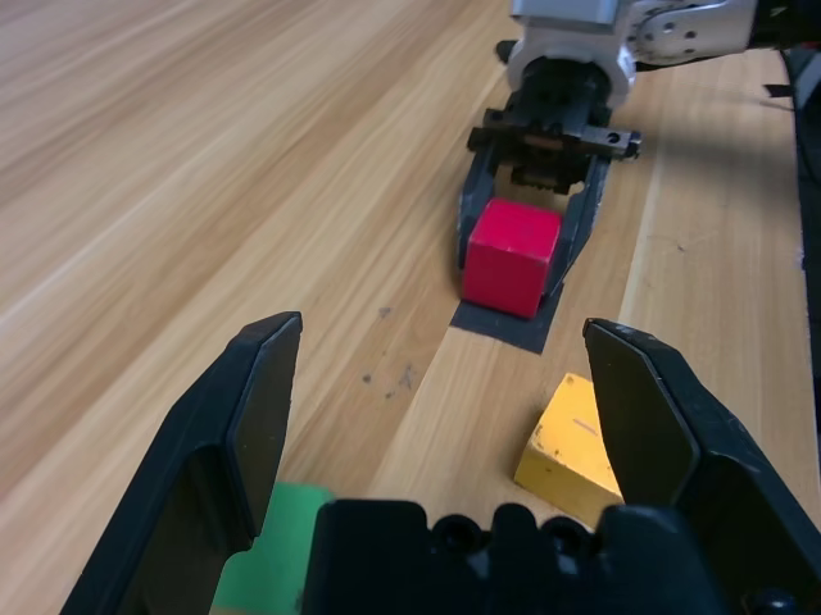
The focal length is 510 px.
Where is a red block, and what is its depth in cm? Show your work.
Position in the image: (511, 255)
Edge pixels: (493, 308), (523, 204)
Apparent span = sqrt((523 - 493)**2 + (308 - 204)**2) = 108 px
Physical span ~ 5.6 cm
Distance from the camera = focal length * physical span / apparent span = 510 * 5.6 / 108 = 26.4 cm
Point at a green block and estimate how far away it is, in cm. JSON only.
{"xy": [264, 564], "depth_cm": 15.4}
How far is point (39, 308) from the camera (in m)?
0.280
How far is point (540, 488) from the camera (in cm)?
19.8
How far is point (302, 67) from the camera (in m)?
0.467
